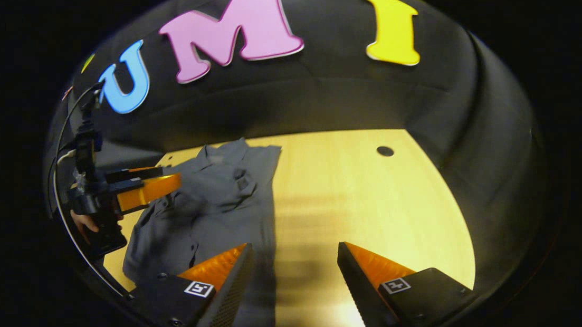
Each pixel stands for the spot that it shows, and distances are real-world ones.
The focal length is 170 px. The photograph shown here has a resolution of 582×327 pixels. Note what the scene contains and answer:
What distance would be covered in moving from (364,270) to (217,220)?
0.347 meters

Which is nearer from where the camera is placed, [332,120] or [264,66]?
[264,66]

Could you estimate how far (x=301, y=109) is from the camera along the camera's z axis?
0.498 m

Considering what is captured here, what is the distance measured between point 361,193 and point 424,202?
0.158m

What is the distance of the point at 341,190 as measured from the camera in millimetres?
366

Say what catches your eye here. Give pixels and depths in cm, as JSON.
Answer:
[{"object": "bare table", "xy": [377, 202], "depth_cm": 32.0}, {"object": "shirt", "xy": [207, 202], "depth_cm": 37.8}]

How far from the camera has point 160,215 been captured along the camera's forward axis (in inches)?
13.98

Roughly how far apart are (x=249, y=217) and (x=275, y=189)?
10.3 cm

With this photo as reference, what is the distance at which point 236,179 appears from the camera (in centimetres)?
38.7

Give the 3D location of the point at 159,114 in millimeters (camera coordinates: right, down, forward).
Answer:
(-485, -216, 463)

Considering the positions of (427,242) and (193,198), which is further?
(193,198)

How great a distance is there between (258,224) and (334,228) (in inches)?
5.96

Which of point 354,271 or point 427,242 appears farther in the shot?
point 427,242

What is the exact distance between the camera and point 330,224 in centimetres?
30.2

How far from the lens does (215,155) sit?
0.567m

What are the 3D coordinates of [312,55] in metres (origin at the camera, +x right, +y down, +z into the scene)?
(0.050, -0.305, 0.337)

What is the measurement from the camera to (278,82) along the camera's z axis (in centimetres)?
40.9

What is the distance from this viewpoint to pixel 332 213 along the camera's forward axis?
0.322m
